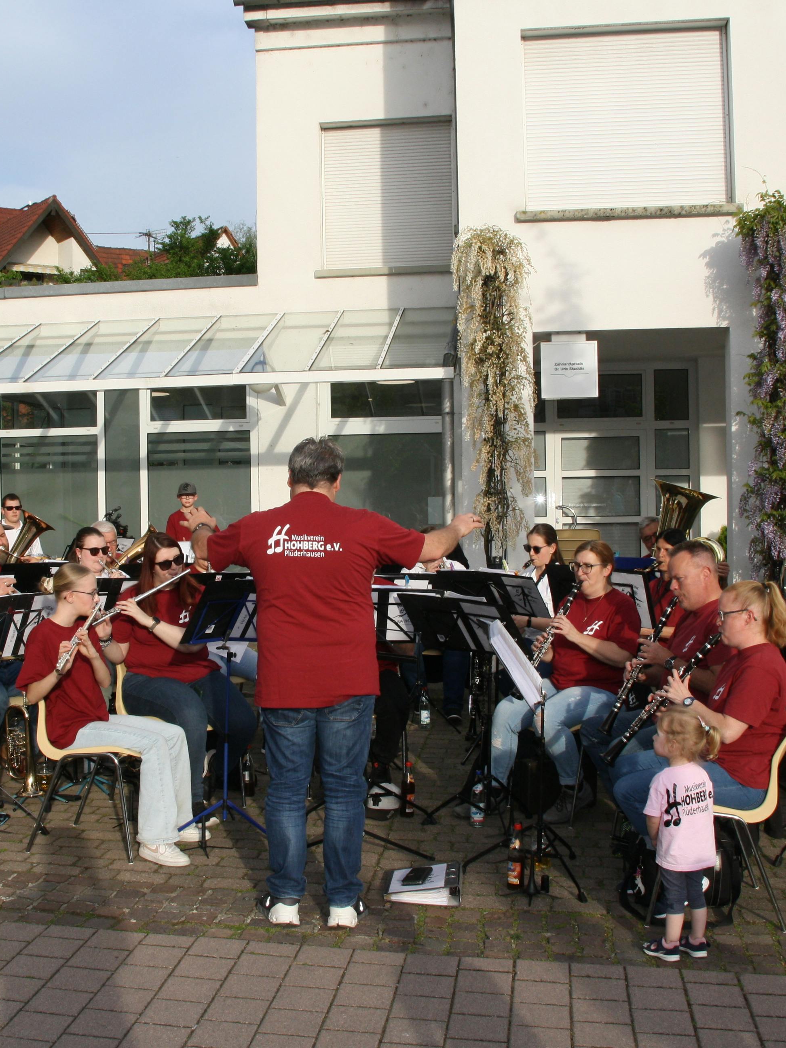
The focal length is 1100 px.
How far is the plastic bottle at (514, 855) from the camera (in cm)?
495.7
